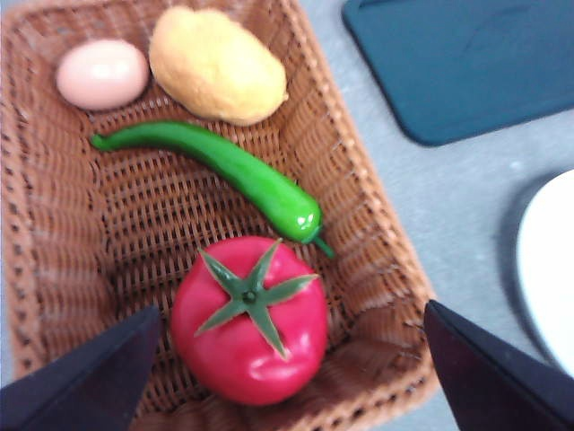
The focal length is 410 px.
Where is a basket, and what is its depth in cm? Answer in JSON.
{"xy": [104, 231], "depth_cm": 25.9}
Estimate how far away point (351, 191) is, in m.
0.243
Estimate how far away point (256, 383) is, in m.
0.178
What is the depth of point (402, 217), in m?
0.298
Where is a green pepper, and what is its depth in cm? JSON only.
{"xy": [293, 213], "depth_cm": 24.6}
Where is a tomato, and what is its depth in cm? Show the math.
Location: (228, 341)
Edge pixels: (193, 266), (311, 377)
Apparent span = √((311 − 193)² + (377 − 266)²) = 162 px
Actual span ≈ 7.7 cm
Distance from the camera = focal length × actual span / apparent span = 410 × 7.7 / 162 = 19.5 cm
